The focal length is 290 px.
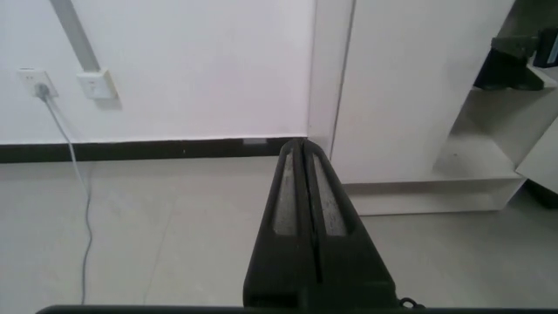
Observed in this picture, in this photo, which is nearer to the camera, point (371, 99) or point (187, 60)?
point (371, 99)

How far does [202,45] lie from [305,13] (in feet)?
0.754

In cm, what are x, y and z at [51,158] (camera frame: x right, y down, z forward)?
(-61.4, -0.8, 75.9)

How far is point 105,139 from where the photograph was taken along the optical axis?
0.739 metres

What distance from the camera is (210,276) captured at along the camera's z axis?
56.7cm

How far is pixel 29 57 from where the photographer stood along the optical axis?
1.973ft

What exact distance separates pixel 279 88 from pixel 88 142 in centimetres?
52.1

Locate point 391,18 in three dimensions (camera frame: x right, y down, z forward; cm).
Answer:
(15.3, -19.1, 37.6)

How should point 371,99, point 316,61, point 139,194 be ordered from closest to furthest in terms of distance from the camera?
1. point 371,99
2. point 316,61
3. point 139,194

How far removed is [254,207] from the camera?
2.262 feet

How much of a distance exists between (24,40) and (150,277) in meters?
0.556

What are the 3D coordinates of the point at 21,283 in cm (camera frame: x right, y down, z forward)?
(-50.7, 24.1, 55.2)

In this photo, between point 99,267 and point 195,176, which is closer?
point 99,267

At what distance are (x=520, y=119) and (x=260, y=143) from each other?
0.595 m

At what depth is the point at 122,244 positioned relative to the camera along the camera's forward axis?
61.2 cm

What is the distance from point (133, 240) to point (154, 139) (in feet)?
0.876

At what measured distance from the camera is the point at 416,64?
42.3cm

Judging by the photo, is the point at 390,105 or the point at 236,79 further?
the point at 236,79

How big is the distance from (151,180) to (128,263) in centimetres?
22.5

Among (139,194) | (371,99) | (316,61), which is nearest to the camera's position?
(371,99)

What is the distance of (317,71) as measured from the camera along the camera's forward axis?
56.4cm

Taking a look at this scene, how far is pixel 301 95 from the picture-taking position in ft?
2.303

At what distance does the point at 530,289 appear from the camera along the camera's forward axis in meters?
0.563
